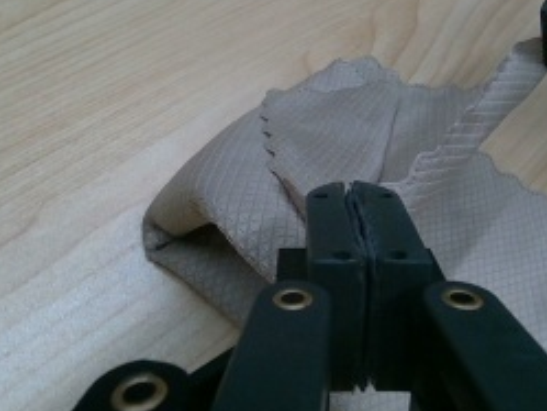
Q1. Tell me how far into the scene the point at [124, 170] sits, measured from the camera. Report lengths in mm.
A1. 174 millimetres

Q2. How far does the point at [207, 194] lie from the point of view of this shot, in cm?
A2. 10.6 centimetres

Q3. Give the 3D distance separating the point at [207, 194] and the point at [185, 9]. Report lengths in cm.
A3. 15.0 centimetres

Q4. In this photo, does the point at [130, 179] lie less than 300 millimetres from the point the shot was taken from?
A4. yes

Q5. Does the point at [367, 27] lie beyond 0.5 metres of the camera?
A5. no

